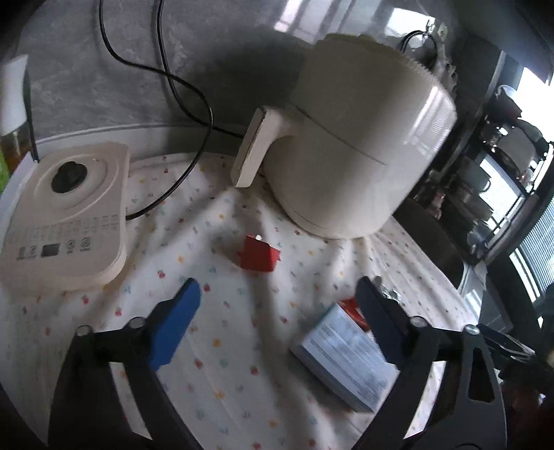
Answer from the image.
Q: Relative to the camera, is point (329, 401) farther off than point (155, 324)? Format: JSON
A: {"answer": true}
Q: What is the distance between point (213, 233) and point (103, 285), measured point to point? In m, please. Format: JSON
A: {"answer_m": 0.133}
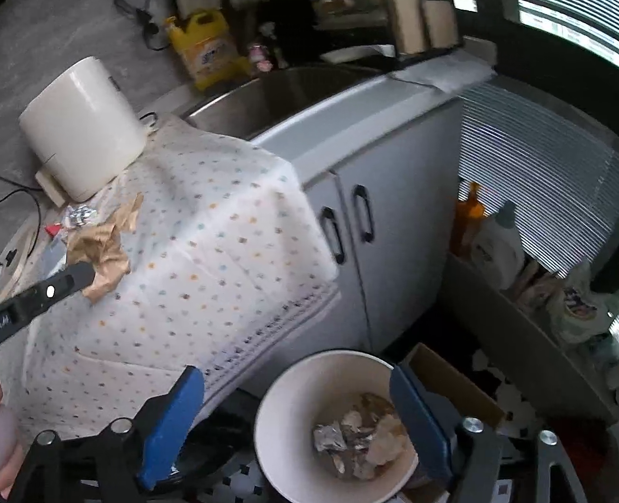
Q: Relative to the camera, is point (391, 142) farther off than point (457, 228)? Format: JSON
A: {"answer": false}
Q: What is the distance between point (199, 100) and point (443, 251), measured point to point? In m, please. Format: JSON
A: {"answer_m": 0.751}
